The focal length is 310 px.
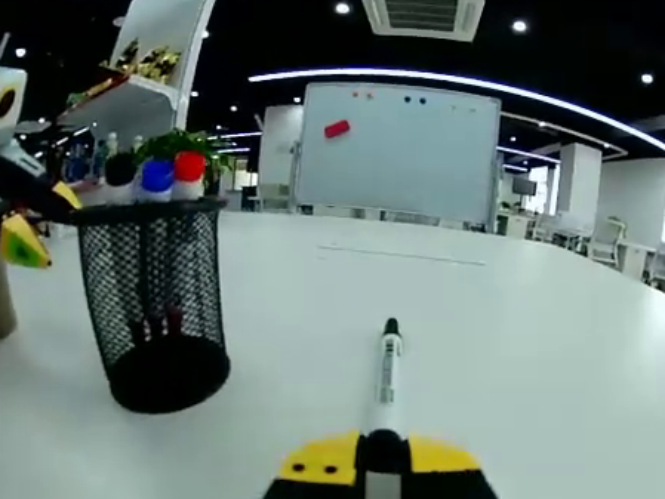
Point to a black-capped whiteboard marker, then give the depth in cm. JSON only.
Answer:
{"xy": [384, 369], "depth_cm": 15.6}

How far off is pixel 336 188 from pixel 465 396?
1.316 m

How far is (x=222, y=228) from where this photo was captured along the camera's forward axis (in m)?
0.752

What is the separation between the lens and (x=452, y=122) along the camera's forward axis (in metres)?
1.219

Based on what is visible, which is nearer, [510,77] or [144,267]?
[144,267]

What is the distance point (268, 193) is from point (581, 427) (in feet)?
12.999

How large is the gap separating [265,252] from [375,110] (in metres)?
1.055

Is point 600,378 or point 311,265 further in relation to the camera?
point 311,265

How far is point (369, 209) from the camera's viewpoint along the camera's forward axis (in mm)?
1388

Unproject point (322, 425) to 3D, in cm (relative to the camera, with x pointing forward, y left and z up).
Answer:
(12.7, 0.7, -8.0)

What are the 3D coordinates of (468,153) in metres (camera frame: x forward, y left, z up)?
(1.225, -0.575, 0.437)

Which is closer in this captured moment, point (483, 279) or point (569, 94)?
point (483, 279)

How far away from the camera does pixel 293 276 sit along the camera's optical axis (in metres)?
0.370

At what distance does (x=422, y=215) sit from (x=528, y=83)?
361.2 centimetres

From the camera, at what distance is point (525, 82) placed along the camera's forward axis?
3.214 metres

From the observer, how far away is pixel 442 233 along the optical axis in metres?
0.884

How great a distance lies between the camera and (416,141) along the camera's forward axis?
1.277 meters

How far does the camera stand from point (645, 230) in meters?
3.326
